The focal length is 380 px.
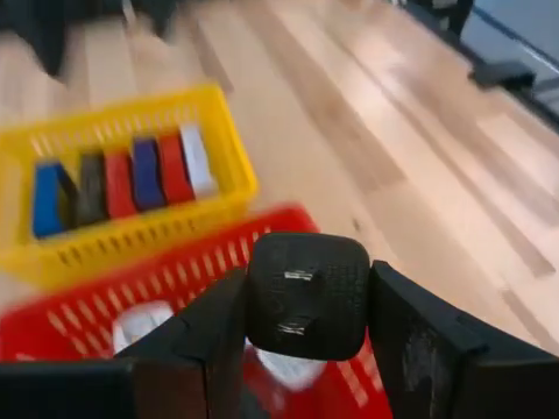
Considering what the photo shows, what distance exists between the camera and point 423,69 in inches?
14.87

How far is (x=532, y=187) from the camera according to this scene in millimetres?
278

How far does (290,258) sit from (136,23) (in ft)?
1.504

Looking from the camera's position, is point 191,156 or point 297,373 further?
point 191,156

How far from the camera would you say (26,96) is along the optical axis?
0.364m

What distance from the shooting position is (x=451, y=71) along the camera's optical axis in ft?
1.226

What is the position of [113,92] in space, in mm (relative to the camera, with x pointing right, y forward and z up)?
(-162, 364, 114)

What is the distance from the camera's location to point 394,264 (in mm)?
241

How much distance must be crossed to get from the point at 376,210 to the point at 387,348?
0.632 feet

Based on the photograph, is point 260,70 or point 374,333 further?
point 260,70

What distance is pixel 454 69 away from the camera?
0.377 metres

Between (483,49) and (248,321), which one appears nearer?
(248,321)

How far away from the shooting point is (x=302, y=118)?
1.096 ft

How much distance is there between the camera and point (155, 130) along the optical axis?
27.3cm

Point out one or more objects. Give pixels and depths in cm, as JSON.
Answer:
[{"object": "black knob", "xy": [308, 296], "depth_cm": 9.5}]

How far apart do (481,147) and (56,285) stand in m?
0.322

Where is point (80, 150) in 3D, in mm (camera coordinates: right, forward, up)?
(-139, 261, 41)

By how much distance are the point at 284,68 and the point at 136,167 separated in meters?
0.206
